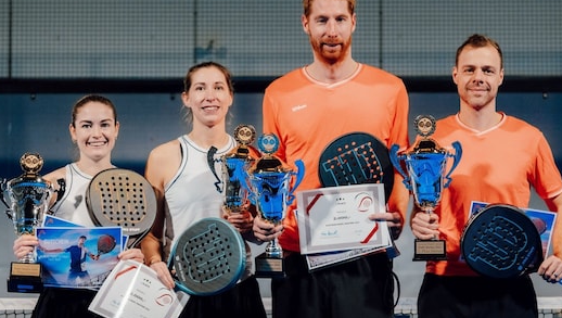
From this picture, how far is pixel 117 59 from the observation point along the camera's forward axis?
854 centimetres

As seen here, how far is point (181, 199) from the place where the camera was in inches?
133

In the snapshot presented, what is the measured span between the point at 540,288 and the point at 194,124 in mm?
5768

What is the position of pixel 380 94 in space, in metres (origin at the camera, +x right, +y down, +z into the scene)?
(0.40, -0.26, 3.14)

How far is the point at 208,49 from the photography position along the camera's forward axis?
846 centimetres

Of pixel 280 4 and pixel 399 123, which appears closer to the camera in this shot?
pixel 399 123

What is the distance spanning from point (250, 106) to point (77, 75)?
193cm

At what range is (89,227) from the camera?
3118 millimetres

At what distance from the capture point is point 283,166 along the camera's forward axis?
9.68 feet

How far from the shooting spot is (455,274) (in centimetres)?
320

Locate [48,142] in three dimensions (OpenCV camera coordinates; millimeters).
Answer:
(-2491, -174, 8413)

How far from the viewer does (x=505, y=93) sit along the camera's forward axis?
814 cm

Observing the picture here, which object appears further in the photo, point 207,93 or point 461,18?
point 461,18

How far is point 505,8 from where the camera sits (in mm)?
8340

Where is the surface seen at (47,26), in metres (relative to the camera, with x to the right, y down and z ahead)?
(-2.55, -1.44, 8.58)

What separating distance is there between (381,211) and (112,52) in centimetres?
614

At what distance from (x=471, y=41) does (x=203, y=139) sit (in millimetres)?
1242

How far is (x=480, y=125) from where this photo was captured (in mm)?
3348

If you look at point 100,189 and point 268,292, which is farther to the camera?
point 268,292

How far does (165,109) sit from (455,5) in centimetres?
330

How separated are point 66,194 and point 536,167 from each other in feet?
6.64
